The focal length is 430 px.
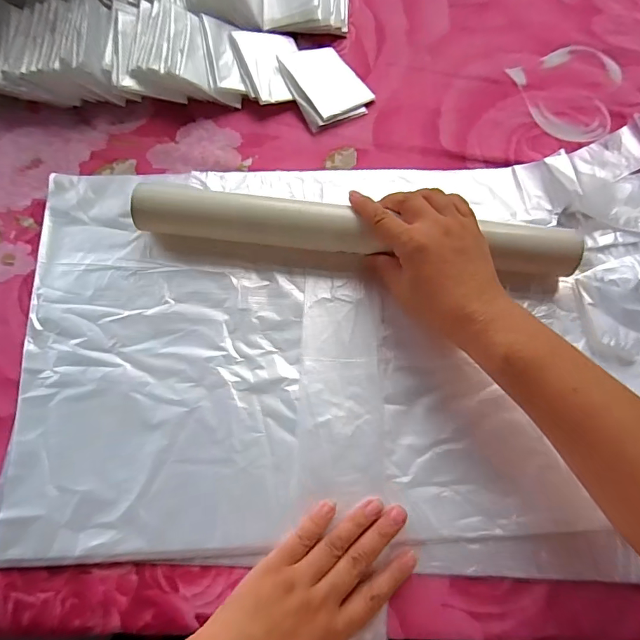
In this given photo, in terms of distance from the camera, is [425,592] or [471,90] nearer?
[425,592]

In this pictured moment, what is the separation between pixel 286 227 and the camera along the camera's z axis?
1.143 feet

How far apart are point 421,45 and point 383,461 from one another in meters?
0.427

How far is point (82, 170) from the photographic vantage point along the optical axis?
1.295 ft

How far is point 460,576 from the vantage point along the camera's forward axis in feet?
0.975

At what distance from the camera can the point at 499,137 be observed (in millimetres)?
419

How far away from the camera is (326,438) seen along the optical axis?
31.8 cm

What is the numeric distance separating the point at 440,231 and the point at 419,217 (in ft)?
0.073

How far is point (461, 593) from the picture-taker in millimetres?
295

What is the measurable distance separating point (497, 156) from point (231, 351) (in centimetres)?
30.9

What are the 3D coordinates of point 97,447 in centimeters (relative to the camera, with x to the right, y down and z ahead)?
(-16.3, 9.3, 31.6)

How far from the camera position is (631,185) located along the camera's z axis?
388 mm

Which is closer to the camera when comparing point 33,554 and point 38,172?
point 33,554

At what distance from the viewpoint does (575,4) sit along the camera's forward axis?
0.478 metres

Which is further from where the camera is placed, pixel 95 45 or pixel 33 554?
pixel 95 45

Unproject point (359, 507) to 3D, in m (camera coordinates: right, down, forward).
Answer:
(0.028, 0.130, 0.298)

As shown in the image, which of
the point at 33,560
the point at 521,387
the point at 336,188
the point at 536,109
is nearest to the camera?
the point at 521,387

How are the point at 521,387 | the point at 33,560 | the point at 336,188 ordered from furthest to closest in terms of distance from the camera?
the point at 336,188 > the point at 33,560 > the point at 521,387

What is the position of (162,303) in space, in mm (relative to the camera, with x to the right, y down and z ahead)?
(-129, -14, 351)

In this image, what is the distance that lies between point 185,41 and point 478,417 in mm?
427

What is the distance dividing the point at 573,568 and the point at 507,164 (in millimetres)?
338

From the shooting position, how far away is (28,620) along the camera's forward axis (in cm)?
29.4

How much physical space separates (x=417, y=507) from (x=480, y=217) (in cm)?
24.6
